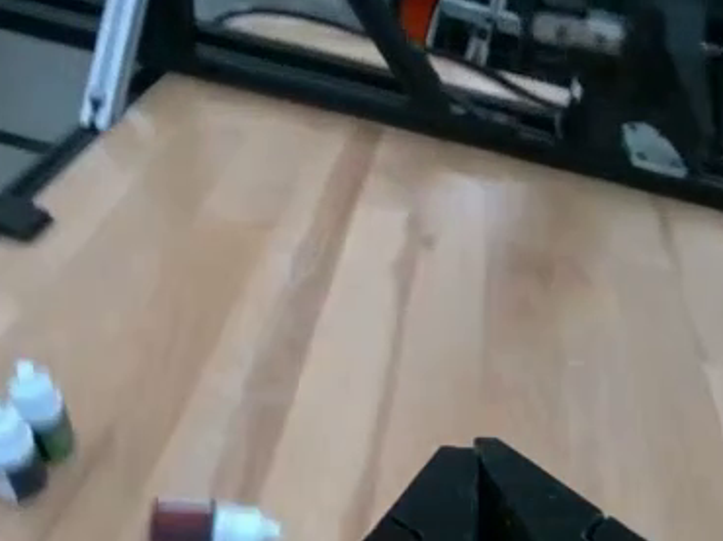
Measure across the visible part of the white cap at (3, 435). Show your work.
Physical size: about 2.3 cm
Edges: (3, 407), (3, 469)
Size in pixels = 469 - 407 = 62 px
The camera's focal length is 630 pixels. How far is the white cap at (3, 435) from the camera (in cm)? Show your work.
Distance from the camera = focal length * physical size / size in pixels = 630 * 2.3 / 62 = 23.4 cm
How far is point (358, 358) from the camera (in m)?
0.334
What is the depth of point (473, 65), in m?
0.599
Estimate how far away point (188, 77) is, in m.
0.505
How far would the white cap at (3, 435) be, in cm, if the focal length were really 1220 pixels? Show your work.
Distance from the camera = focal length * physical size / size in pixels = 1220 * 2.3 / 62 = 45.3 cm
